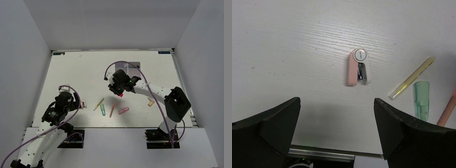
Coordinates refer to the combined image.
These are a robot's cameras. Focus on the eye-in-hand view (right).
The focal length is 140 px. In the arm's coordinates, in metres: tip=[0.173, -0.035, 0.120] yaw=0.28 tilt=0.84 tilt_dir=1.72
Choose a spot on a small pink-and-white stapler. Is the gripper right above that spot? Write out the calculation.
Small pink-and-white stapler: at (358, 67)
Spot straight below the gripper: (330, 90)
Gap right in the image ≈ 0.049 m
Gap up in the image ≈ 0.043 m
Image right, in the arm's axes = (cos(yaw), sin(yaw)) = (cos(0.28), sin(0.28)) = (0.961, 0.276)
Image up, in the arm's axes = (-sin(yaw), cos(yaw)) = (-0.276, 0.961)
Move = gap right × image right + gap up × image up = 0.049 × (0.961, 0.276) + 0.043 × (-0.276, 0.961) = (0.035, 0.055) m
Target = tip + move = (0.173, -0.035) + (0.035, 0.055) = (0.208, 0.020) m
Length of the move = √(0.035² + 0.055²) = 0.065 m
Lined up (within 0.02 m)? 0.065 ≥ 0.02, so no
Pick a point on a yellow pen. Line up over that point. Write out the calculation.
Yellow pen: at (413, 77)
Spot straight below the gripper: (330, 90)
Gap right in the image ≈ 0.162 m
Gap up in the image ≈ 0.024 m
Image right, in the arm's axes = (cos(yaw), sin(yaw)) = (cos(0.28), sin(0.28)) = (0.961, 0.276)
Image up, in the arm's axes = (-sin(yaw), cos(yaw)) = (-0.276, 0.961)
Move = gap right × image right + gap up × image up = 0.162 × (0.961, 0.276) + 0.024 × (-0.276, 0.961) = (0.149, 0.068) m
Target = tip + move = (0.173, -0.035) + (0.149, 0.068) = (0.322, 0.033) m
Length of the move = √(0.149² + 0.068²) = 0.164 m
Lined up before the move (within 0.02 m)? 0.164 ≥ 0.02, so no
